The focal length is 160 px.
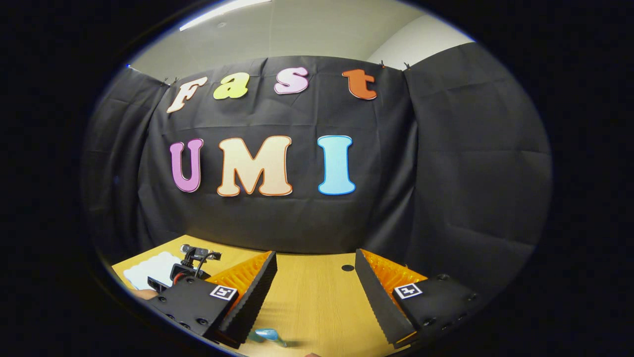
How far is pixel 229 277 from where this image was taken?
0.085 metres

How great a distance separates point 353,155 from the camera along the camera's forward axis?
0.740 m

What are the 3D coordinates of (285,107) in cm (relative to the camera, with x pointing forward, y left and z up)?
(72.7, 16.5, 44.0)

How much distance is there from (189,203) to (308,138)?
0.753 m

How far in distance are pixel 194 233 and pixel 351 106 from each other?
1.219 metres

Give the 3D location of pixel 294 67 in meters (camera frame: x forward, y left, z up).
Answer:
(0.734, 0.143, 0.813)

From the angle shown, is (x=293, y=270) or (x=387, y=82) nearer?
(x=293, y=270)

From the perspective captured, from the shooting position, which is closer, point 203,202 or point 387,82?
point 203,202

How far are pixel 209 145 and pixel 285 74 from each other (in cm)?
63.4

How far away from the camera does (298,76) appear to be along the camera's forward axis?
73.5 cm

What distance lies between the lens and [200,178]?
64.7 cm

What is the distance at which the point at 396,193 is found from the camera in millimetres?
762

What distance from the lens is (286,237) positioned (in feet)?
2.357

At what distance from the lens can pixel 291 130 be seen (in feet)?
2.373

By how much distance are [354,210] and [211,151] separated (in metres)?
0.786

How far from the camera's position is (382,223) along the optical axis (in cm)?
78.4

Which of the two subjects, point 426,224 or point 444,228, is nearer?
point 444,228

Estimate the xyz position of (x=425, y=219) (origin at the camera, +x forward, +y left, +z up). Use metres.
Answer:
(0.686, -0.578, -0.223)

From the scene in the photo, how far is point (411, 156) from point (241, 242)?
3.445ft

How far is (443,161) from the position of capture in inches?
23.61

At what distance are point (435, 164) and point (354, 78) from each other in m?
0.726
